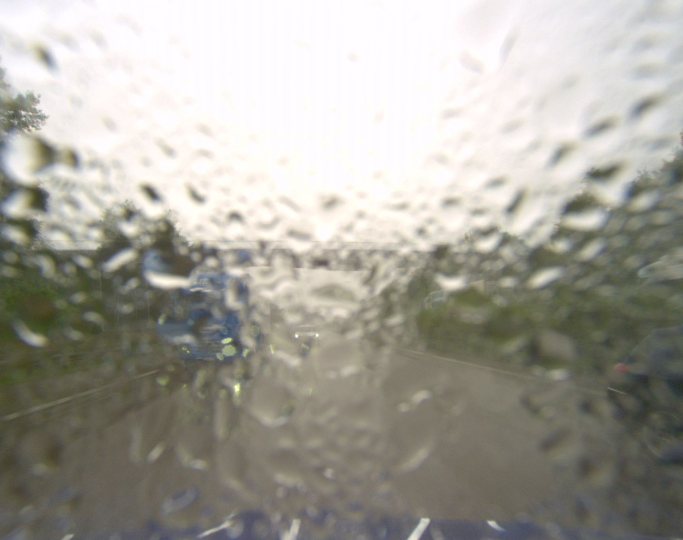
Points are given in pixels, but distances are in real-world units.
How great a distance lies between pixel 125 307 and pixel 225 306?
10678 mm

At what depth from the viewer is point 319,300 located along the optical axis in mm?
2744

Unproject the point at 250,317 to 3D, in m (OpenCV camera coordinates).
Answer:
(-4.32, 2.22, 17.21)

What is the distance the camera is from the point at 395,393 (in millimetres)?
9170

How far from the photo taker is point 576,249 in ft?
158

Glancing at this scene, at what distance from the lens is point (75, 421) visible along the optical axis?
20.3ft

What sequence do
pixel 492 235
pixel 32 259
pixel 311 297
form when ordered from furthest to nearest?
pixel 492 235 > pixel 32 259 > pixel 311 297

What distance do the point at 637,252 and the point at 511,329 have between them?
103 feet

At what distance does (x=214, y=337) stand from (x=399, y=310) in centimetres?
2558

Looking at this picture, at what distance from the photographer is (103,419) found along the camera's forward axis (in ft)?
20.9

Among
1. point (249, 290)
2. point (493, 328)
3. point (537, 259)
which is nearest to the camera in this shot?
point (493, 328)

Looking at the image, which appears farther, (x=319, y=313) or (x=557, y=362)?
(x=319, y=313)

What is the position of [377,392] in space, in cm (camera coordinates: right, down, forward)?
(85, 304, 921)

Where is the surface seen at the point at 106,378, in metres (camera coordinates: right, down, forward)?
(-8.35, 3.77, 12.11)

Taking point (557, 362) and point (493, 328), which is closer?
point (557, 362)

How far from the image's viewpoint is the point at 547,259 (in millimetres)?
56392

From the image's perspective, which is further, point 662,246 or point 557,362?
point 662,246

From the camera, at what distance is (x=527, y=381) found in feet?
19.2

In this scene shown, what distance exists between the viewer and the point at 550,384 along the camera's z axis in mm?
5480

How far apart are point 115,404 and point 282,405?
3.92 meters

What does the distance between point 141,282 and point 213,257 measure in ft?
64.1

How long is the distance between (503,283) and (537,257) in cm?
3529

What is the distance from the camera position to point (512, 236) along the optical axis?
76.9 m
